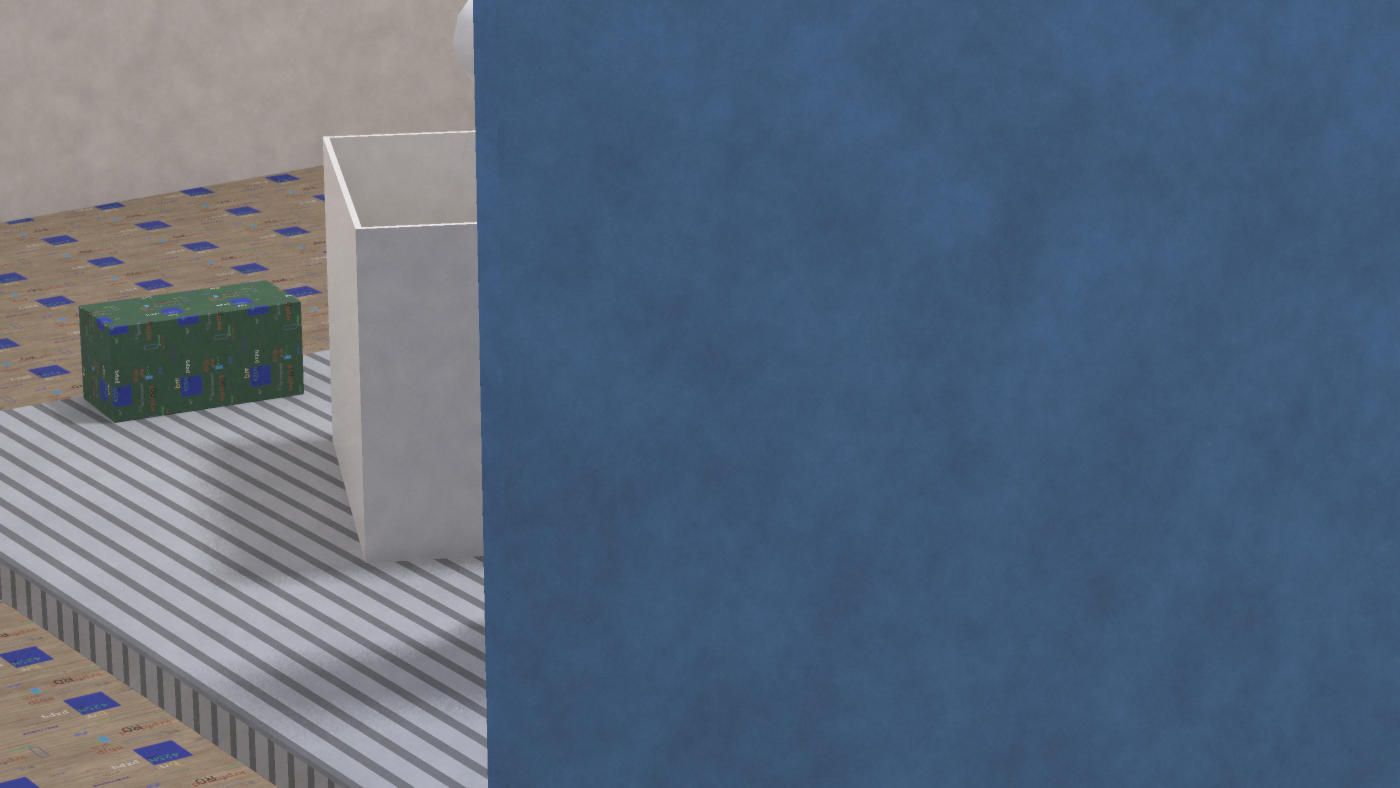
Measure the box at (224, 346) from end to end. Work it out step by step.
Actual size ≈ 16.0 cm
Opposite edges: (82, 366), (301, 336)
Size in the image = √((301 − 82)² + (366 − 336)²) = 221 px
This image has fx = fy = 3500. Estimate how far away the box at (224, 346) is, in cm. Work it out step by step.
Distance = focal length × actual size ÷ size in the image = 3500 × 16.0 ÷ 221 = 253.4 cm
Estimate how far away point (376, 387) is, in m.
2.20
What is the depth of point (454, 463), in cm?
222.7
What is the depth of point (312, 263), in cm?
577.0
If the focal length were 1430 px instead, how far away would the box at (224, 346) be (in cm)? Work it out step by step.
Distance = focal length × actual size ÷ size in the image = 1430 × 16.0 ÷ 221 = 103.5 cm
